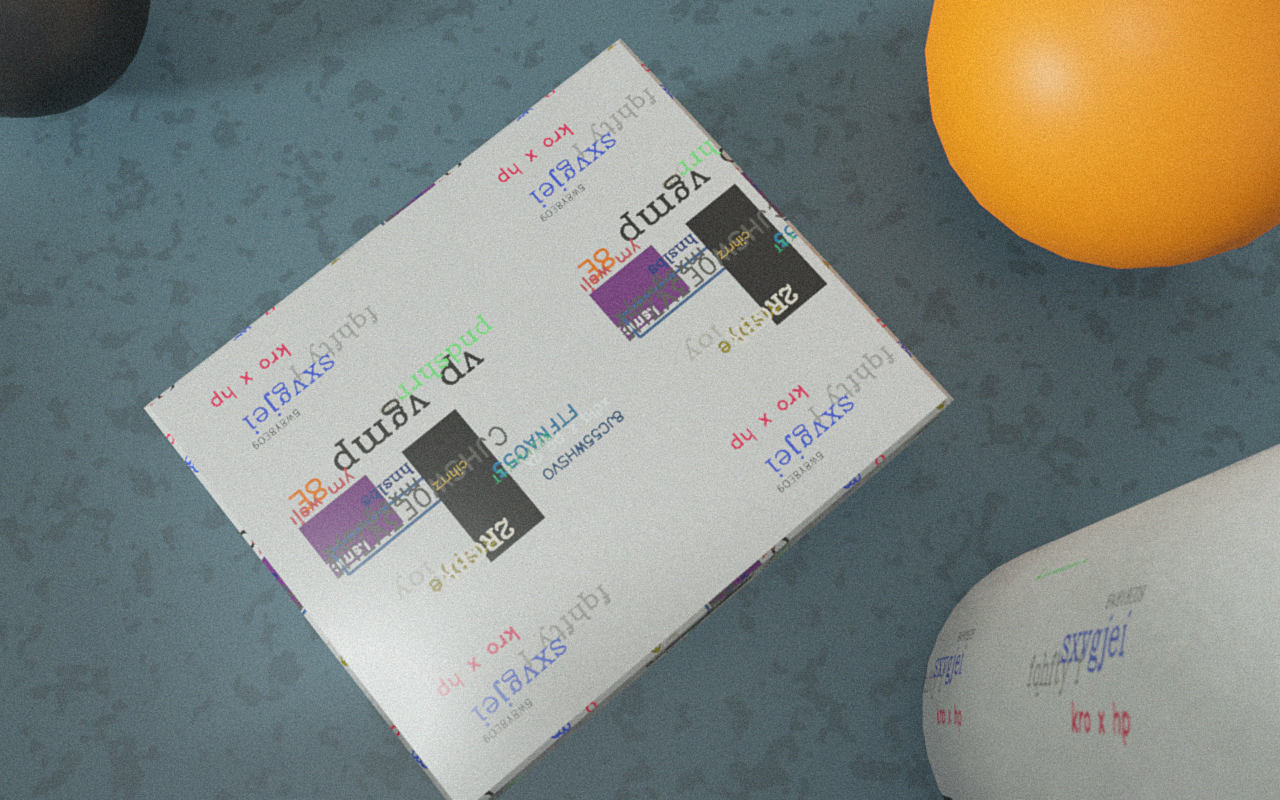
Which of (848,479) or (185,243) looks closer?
(848,479)

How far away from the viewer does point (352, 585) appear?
0.18m

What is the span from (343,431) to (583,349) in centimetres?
3.6

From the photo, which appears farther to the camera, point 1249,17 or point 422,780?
point 422,780

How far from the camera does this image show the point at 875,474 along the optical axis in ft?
0.70

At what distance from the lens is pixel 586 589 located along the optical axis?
18.3 cm

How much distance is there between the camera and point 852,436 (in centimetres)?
18.7

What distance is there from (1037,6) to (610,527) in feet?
0.30

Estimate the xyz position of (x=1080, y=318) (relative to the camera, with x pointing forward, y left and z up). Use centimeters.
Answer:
(21.9, -7.3, 1.3)

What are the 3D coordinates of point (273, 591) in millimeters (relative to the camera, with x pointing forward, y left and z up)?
(212, 58, -30)

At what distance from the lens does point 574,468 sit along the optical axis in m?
0.19

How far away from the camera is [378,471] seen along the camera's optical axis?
7.38 inches

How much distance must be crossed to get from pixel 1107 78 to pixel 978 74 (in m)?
0.02

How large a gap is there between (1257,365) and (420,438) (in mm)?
135

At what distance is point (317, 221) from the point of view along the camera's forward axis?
226 mm

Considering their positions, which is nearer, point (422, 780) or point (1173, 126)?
point (1173, 126)

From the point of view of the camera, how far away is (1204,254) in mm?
192
